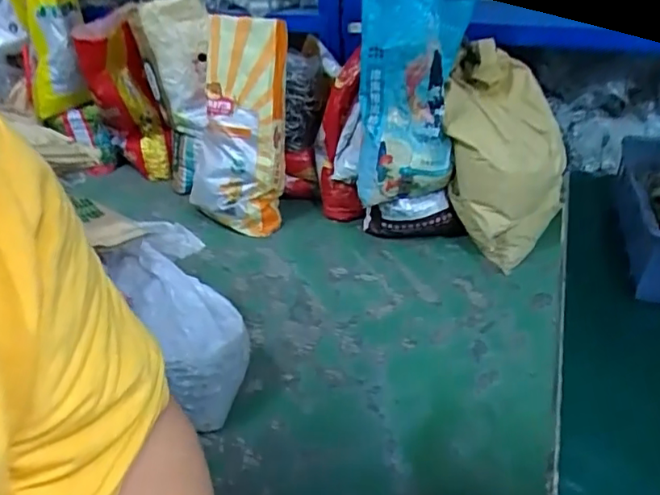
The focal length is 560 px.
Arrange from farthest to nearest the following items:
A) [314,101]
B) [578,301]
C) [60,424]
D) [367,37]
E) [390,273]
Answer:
[314,101] > [390,273] > [367,37] > [578,301] > [60,424]

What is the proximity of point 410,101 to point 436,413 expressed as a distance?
740 millimetres

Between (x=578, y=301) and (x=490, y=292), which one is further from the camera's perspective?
(x=490, y=292)

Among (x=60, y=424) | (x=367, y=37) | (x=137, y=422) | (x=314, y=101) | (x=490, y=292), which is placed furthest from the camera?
(x=314, y=101)

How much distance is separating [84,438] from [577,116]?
158.2 centimetres

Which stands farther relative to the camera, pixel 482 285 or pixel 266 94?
pixel 266 94

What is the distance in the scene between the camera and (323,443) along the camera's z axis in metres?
1.14

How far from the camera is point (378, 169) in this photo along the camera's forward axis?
62.20 inches

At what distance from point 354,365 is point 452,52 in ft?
2.64

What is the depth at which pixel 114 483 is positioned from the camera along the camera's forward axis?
0.22 m

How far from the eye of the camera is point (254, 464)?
112.5cm

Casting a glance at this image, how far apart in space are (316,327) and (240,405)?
301mm

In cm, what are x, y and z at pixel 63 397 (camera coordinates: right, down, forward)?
(-8.7, 4.9, 18.3)

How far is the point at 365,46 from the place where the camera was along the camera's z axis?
1.17 meters

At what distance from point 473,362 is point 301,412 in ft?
1.32

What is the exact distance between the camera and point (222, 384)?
1.16 metres

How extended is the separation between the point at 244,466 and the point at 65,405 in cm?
101.6

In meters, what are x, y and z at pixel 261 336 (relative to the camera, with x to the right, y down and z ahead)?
(-0.179, 0.234, 1.472)

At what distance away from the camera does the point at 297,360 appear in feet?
4.45

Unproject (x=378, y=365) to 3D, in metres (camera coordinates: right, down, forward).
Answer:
(0.112, 0.276, 1.308)

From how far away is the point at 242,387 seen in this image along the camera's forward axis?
50.56 inches

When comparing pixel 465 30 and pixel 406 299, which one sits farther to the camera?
pixel 406 299

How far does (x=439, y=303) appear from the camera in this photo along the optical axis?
1451 mm
